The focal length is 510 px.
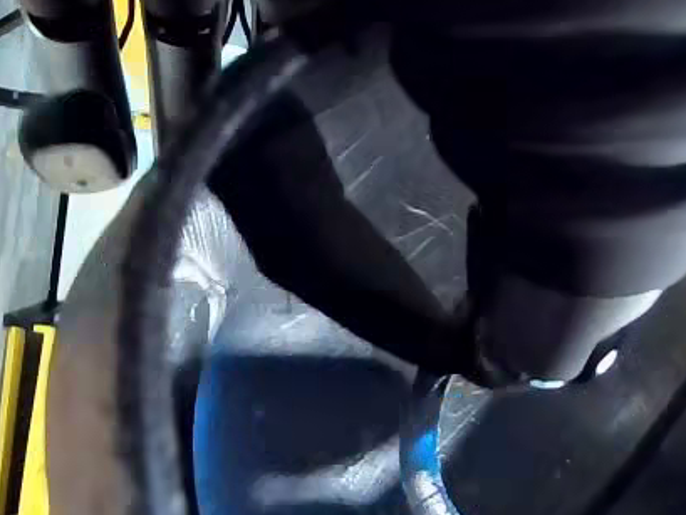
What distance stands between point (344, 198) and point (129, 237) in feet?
0.15

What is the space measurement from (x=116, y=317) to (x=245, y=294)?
33 mm

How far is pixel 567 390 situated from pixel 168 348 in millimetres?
131

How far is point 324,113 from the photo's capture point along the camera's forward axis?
0.291 feet

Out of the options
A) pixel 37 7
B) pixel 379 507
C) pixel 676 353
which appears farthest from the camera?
pixel 676 353

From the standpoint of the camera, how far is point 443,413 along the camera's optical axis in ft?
0.45

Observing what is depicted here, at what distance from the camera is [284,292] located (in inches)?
4.09

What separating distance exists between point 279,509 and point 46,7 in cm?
10.2

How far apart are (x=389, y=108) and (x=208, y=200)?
1.60 inches

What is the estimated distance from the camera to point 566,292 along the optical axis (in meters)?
0.07

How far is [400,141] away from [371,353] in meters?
0.05

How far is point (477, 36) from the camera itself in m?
0.05

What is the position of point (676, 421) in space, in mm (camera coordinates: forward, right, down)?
(170, 103, 50)

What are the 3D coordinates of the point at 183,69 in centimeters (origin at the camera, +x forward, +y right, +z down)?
(10.2, -3.4, -4.0)

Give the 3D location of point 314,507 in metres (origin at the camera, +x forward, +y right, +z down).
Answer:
(0.106, -0.006, 0.050)

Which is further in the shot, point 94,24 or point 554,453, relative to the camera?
point 554,453

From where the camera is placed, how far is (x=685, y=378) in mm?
177

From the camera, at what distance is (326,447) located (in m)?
0.11

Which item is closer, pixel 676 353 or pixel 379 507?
pixel 379 507

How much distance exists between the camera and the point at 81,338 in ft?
0.23

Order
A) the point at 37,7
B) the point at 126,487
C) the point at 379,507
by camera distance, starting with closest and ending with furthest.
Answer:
the point at 126,487, the point at 37,7, the point at 379,507

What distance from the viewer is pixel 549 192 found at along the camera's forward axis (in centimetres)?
6.3
